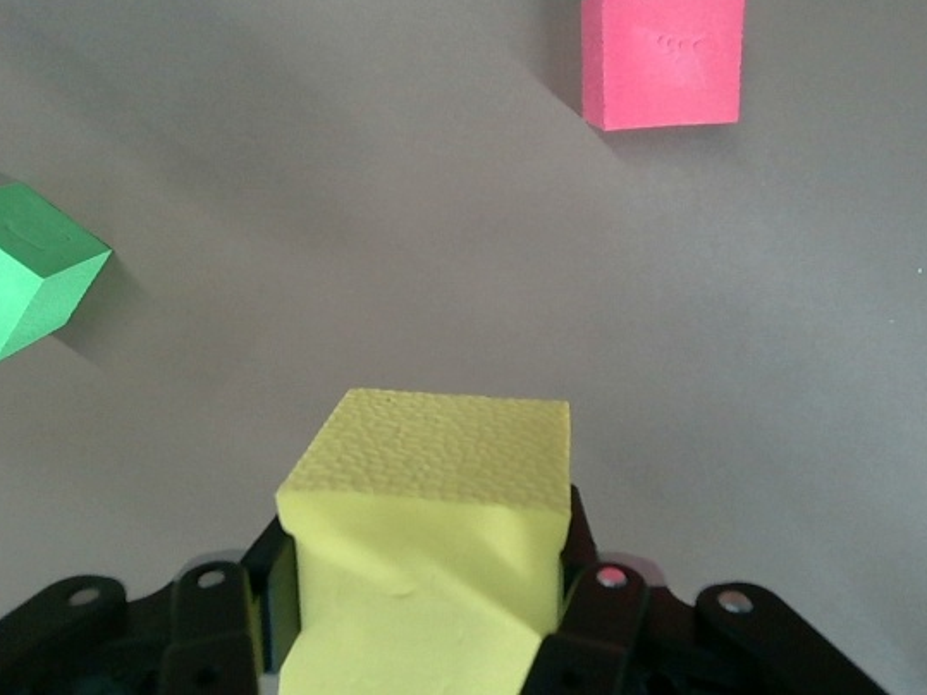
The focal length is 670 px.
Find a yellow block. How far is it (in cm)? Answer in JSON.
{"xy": [423, 506], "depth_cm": 12.6}
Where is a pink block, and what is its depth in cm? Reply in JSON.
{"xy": [661, 42], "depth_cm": 28.8}
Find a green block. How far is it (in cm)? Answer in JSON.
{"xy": [11, 265], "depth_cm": 32.2}
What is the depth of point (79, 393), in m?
0.413
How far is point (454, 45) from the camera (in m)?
0.345
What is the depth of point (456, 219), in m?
0.375
